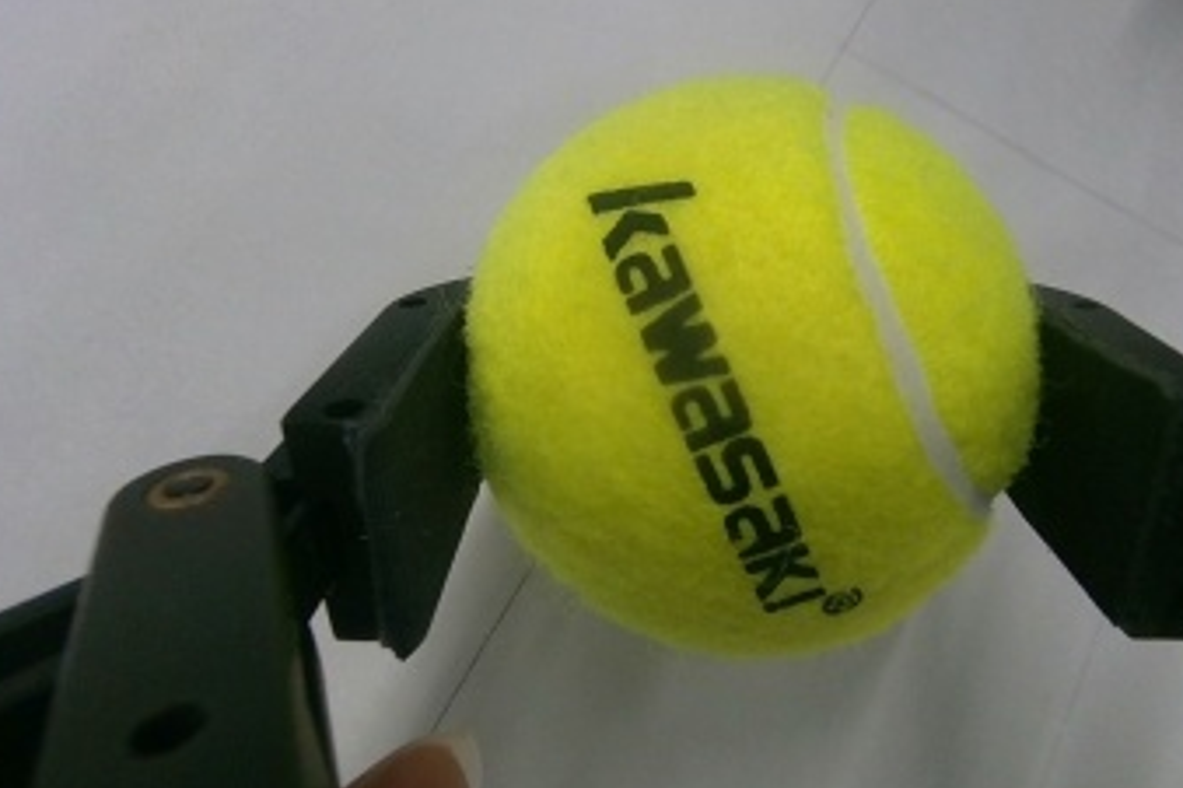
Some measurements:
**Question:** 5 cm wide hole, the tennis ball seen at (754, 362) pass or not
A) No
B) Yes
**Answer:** A) No

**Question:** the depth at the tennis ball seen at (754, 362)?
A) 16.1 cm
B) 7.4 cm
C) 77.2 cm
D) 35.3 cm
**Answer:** B) 7.4 cm

